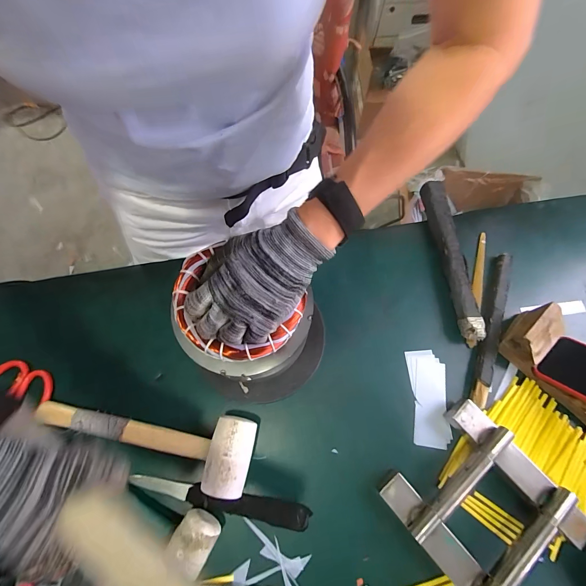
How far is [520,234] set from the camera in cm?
55.1

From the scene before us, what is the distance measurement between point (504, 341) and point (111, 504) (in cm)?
51.8

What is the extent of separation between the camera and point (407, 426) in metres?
0.435

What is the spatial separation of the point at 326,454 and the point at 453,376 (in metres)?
0.223

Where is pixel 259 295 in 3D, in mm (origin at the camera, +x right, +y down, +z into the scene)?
(-31, 2, 272)

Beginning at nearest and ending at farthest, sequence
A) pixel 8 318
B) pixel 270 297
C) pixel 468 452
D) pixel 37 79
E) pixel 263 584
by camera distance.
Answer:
pixel 37 79, pixel 270 297, pixel 263 584, pixel 468 452, pixel 8 318

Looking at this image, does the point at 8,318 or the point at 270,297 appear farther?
the point at 8,318

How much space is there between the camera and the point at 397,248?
53.0 centimetres

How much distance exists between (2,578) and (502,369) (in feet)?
2.306

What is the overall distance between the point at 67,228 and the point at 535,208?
163.6cm

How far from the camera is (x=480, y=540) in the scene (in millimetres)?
507

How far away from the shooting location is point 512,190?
963 millimetres

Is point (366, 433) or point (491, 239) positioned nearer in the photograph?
point (366, 433)

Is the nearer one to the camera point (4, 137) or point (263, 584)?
point (263, 584)

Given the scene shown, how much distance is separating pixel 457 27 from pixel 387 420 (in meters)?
0.438

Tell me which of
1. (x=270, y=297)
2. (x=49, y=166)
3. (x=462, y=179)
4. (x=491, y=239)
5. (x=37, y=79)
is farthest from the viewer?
(x=49, y=166)

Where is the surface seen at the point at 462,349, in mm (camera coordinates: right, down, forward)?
(268, 89, 476)

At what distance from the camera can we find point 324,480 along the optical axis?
0.407 meters

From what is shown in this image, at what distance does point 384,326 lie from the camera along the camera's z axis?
0.486 meters

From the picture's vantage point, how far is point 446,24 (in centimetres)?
22.8

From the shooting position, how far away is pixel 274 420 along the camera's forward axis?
1.432ft

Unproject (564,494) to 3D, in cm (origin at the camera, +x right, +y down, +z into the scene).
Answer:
(33.1, 24.6, 36.7)

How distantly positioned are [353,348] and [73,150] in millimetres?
1700
